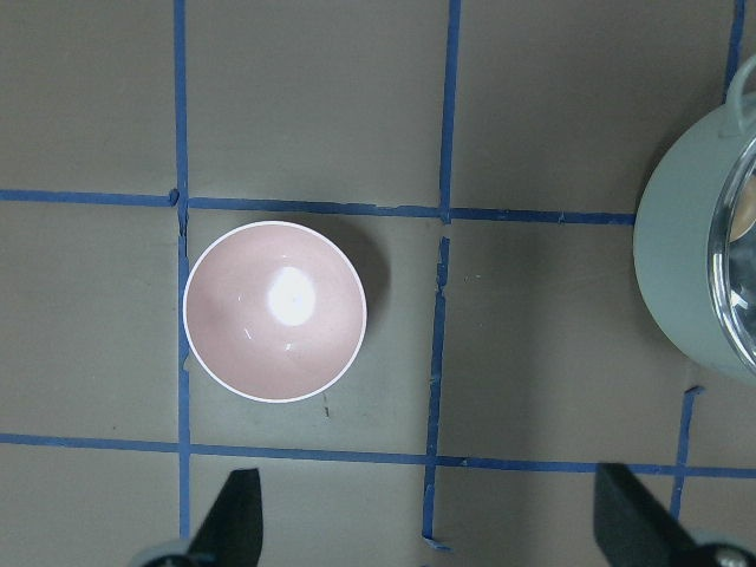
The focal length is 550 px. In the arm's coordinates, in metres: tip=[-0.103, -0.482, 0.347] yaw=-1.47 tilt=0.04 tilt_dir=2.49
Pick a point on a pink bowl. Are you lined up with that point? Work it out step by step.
Pink bowl: at (277, 312)
Spot straight below the gripper: (404, 297)
Offset right in the image ~ -0.119 m
Offset up in the image ~ -0.013 m
Image right, in the arm's axes = (cos(yaw), sin(yaw)) = (cos(-1.47), sin(-1.47)) = (0.101, -0.995)
Image up, in the arm's axes = (-sin(yaw), cos(yaw)) = (0.995, 0.101)
Move = offset right * image right + offset up * image up = -0.119 * (0.101, -0.995) + (-0.013) * (0.995, 0.101) = (-0.025, 0.117) m
New position = tip + move = (-0.103, -0.482) + (-0.025, 0.117) = (-0.128, -0.365) m
Distance to move = sqrt((-0.025)**2 + 0.117**2) = 0.120 m
Lined up (within 0.02 m)? 0.120 >= 0.02, so no
